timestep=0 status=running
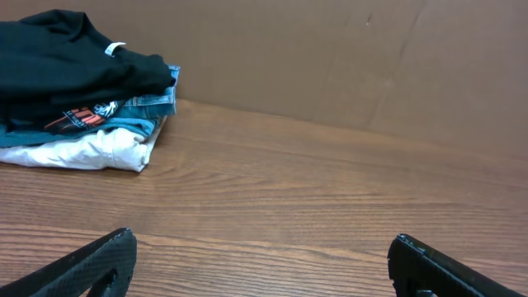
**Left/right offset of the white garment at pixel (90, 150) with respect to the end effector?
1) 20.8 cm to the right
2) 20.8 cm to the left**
2

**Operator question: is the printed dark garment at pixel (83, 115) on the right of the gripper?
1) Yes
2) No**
2

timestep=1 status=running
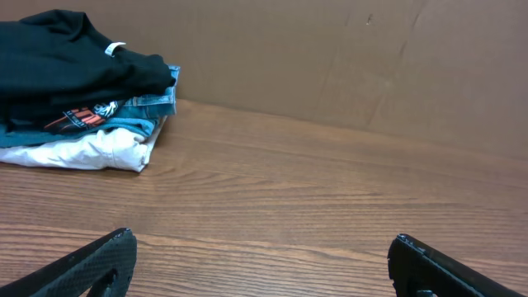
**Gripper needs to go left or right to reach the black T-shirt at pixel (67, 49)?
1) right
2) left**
2

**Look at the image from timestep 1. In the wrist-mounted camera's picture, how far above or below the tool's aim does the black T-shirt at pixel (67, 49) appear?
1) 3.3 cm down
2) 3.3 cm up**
2

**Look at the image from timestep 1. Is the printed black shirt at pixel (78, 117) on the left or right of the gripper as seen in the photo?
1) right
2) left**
2

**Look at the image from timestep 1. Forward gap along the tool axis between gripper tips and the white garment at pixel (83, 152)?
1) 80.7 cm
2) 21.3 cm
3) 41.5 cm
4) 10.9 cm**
2

